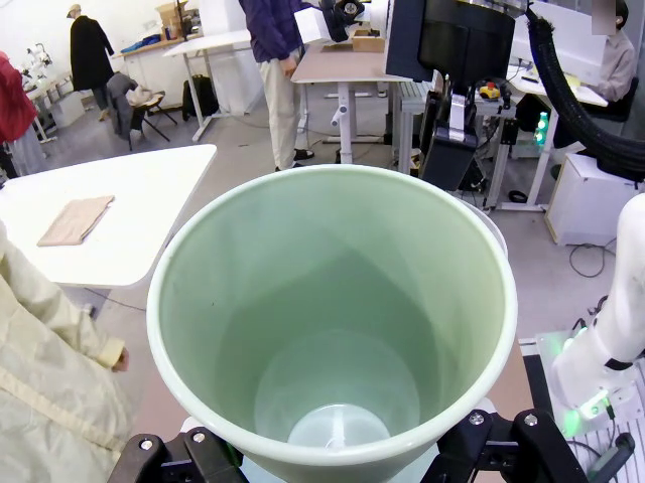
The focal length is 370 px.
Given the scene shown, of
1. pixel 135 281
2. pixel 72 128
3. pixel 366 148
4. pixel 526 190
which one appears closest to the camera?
pixel 135 281

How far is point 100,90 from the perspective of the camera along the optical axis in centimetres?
377.6

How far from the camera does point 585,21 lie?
1168mm

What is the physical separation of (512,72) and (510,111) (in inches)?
10.64

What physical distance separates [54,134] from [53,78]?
84.1 cm

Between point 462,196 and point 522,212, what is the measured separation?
0.486 m

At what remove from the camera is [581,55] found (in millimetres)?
1287

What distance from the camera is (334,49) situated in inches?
76.31

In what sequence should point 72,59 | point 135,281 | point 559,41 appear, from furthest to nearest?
point 72,59, point 559,41, point 135,281

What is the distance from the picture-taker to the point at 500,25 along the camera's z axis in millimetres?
190

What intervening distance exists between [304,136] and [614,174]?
227.0 cm

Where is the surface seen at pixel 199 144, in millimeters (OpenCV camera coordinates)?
(-1105, -931, 3078)

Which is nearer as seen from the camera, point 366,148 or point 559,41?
point 559,41

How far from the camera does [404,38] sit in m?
0.215

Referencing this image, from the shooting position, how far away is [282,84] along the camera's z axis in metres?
2.082

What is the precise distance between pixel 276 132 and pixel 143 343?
152.6 cm

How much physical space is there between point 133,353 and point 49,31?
16.621 feet

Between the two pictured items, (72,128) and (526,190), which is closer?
(526,190)

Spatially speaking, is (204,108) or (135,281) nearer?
(135,281)

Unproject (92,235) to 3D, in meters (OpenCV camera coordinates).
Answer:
(-0.612, -0.032, 0.842)

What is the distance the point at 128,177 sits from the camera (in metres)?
1.029

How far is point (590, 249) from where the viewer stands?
1834 mm

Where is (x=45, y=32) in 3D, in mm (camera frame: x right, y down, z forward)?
(-3980, -3106, 3481)
